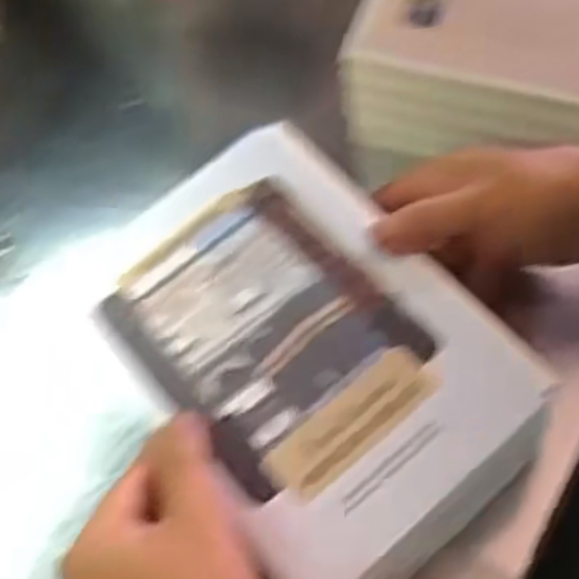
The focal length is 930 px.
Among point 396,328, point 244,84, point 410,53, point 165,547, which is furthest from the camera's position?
point 244,84

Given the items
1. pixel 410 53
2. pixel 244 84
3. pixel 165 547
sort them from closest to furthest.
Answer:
pixel 165 547 → pixel 410 53 → pixel 244 84

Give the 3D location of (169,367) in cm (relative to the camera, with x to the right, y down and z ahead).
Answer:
(-5.7, 3.8, 45.6)

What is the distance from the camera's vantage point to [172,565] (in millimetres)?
388

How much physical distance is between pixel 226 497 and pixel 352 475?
56 mm

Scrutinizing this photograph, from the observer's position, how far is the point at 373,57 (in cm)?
53.1

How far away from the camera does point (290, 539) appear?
40.8 cm

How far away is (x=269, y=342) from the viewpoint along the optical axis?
17.90 inches

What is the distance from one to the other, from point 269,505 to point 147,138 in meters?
0.450

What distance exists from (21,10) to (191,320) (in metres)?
0.459

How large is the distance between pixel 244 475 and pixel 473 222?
16.2cm

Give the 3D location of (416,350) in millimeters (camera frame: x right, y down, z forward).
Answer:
(60, 29, 436)

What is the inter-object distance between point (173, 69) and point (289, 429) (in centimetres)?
42.5

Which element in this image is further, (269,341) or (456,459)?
(269,341)

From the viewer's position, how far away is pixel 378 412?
0.429 metres

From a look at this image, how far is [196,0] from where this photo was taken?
726 mm

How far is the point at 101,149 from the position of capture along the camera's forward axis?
787 millimetres

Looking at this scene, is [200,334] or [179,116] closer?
[200,334]

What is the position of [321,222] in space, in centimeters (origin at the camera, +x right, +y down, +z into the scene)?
(1.7, -3.4, 47.7)

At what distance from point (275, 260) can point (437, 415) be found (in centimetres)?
11.5

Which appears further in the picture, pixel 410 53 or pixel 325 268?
pixel 410 53

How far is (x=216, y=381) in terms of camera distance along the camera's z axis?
45.2 centimetres

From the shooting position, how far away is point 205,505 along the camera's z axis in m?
0.407
